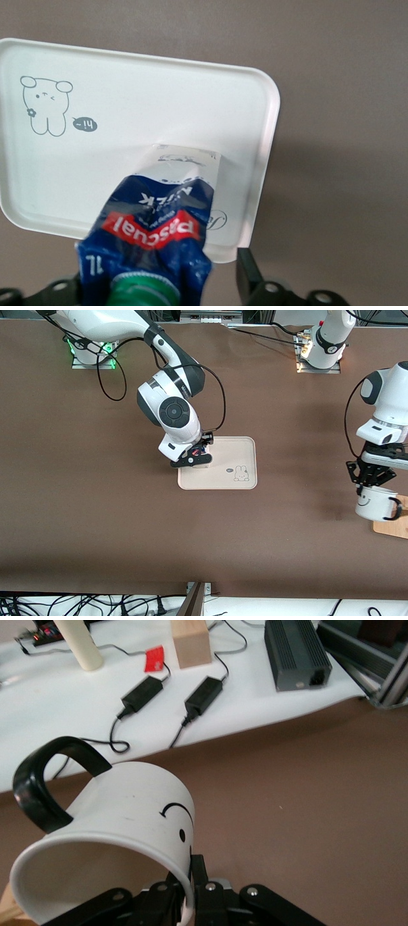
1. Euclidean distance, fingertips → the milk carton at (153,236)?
1.8 inches
